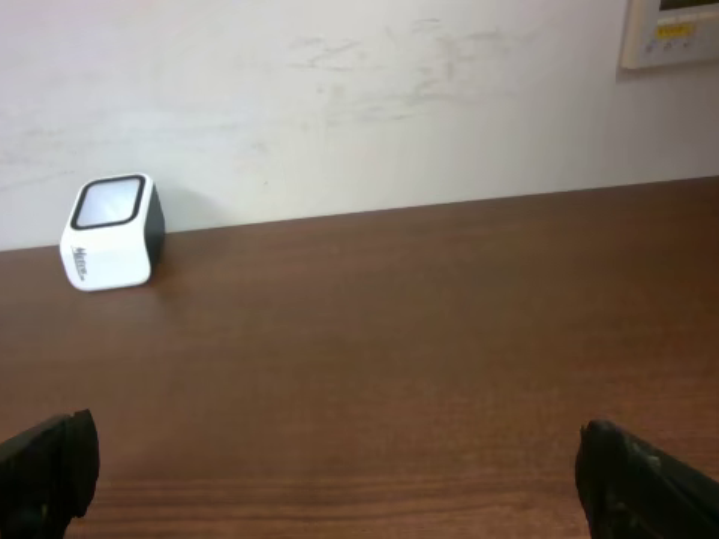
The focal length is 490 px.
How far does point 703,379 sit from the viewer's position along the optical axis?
340mm

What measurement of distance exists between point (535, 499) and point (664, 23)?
52.2 cm

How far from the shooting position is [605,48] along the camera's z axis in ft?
1.819

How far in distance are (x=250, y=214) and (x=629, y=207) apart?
45.6cm

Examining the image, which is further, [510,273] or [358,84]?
[358,84]

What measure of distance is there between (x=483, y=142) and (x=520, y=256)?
0.562 ft

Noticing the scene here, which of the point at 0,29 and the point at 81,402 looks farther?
the point at 0,29

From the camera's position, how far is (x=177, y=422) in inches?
13.16

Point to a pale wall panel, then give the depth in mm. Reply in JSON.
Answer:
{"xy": [716, 30], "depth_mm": 545}

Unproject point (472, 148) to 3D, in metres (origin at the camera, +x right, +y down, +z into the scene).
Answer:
(0.137, -0.147, 0.603)

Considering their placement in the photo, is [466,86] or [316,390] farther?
[466,86]

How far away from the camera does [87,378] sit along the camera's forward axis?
1.259 ft

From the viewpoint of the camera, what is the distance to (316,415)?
0.332m

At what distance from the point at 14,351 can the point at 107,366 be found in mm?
108

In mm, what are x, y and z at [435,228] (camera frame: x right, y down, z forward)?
(87, -48, 576)

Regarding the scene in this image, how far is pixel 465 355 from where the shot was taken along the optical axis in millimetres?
377

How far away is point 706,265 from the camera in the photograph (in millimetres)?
464

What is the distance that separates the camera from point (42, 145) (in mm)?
563
